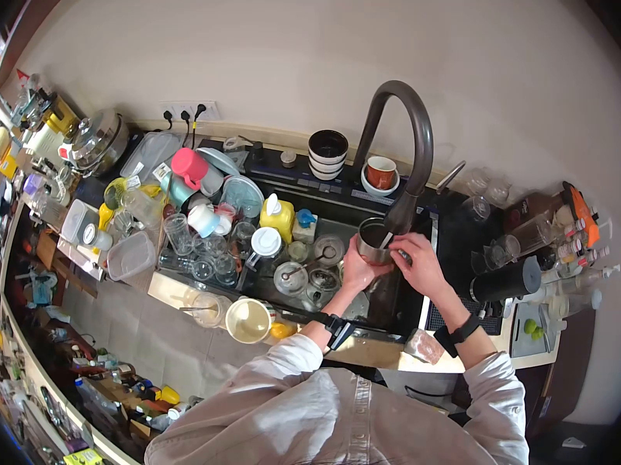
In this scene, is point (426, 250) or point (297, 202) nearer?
point (426, 250)

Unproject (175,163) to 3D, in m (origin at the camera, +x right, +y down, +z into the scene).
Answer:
(-0.337, -0.170, 0.509)

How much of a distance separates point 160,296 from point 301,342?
0.412m

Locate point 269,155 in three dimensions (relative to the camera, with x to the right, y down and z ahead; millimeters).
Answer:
(-112, -209, 622)

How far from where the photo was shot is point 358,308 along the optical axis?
73.3 cm

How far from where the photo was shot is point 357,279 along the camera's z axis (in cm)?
47.8

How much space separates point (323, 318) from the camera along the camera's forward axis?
42.2 cm

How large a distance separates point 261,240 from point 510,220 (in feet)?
2.513

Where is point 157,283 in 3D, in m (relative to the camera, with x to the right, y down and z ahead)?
(-0.406, 0.138, 0.531)

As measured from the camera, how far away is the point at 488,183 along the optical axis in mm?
508

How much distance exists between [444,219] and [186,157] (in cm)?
72.9

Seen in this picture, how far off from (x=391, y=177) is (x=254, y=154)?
1.198 feet

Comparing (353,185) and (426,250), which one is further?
(353,185)

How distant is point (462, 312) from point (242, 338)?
445mm

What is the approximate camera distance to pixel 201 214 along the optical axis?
19.88 inches

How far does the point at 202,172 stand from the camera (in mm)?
559

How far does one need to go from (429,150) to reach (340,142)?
28.1 centimetres

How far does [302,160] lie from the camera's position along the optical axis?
0.644 meters

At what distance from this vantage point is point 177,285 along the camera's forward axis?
52.8 cm

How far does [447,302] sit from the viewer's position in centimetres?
36.0
